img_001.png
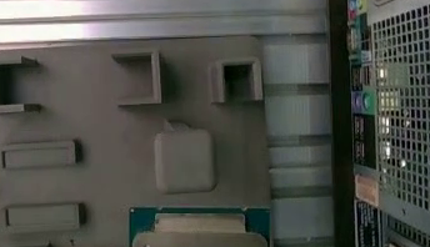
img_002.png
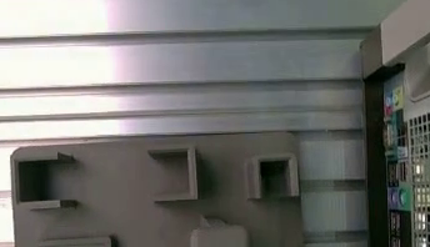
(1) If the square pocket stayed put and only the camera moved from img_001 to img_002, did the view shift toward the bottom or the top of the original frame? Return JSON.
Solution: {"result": "the top"}
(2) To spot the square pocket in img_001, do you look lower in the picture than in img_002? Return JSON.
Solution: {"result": "no"}
